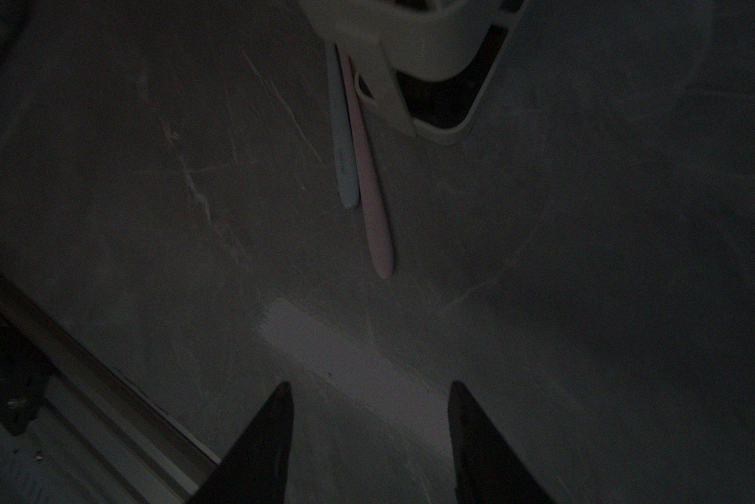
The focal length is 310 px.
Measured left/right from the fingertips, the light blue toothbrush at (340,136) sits 23 millimeters left.
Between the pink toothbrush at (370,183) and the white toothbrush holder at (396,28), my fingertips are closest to the white toothbrush holder.
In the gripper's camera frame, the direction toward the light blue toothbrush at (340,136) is up.
